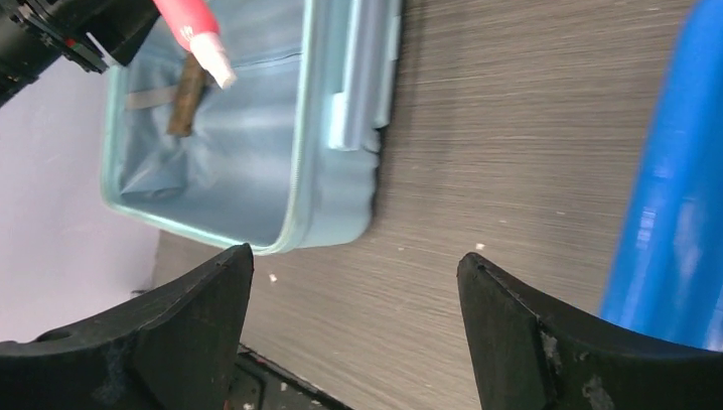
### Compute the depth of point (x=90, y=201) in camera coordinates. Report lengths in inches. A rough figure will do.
The camera is 29 in from point (x=90, y=201).

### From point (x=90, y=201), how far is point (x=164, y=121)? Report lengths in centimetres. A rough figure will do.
I get 22 cm.

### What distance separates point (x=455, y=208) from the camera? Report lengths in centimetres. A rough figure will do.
Maybe 38 cm.

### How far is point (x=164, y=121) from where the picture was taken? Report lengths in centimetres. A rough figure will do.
Somewhere near 65 cm.

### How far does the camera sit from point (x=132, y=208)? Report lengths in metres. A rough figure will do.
Estimated at 0.54 m.

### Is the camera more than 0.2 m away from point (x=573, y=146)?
yep

